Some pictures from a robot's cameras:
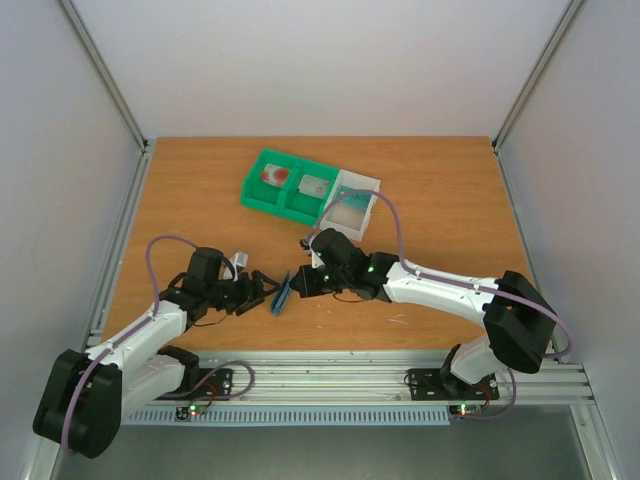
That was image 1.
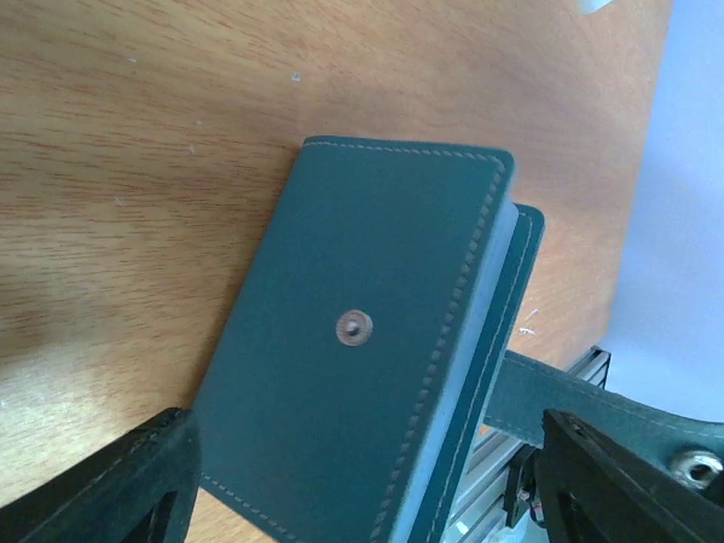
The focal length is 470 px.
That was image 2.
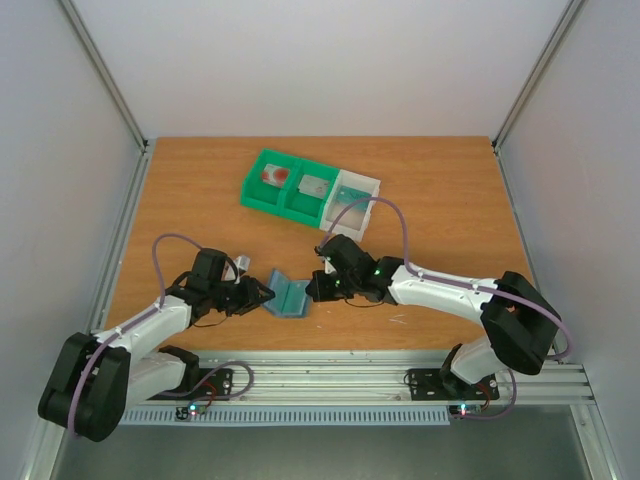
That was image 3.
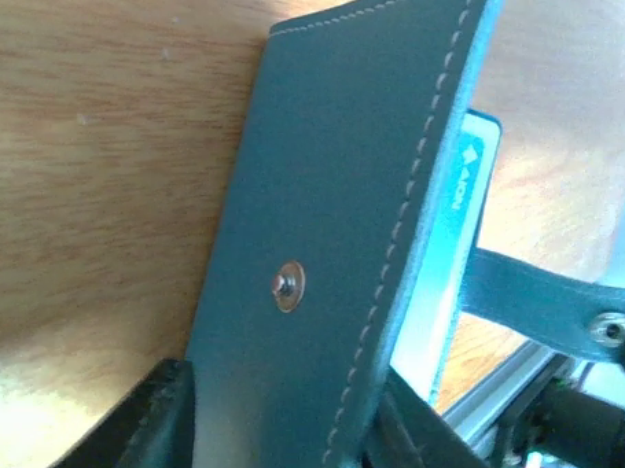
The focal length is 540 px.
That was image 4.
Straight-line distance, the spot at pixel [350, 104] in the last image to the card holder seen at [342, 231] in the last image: 2cm.
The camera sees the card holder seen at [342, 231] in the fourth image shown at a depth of 9cm.
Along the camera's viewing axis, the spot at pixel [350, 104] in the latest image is 10cm out.
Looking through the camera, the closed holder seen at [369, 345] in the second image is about 11cm away.
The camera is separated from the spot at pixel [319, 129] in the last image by 10cm.
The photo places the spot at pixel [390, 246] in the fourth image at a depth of 8cm.
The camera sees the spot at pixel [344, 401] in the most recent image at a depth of 8cm.
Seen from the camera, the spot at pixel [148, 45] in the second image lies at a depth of 11cm.
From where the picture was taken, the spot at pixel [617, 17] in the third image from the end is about 42cm away.
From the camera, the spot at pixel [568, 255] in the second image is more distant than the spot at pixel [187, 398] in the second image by 30cm.
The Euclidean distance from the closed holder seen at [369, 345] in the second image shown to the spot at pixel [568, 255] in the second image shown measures 38cm.
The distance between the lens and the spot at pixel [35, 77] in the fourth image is 9cm.
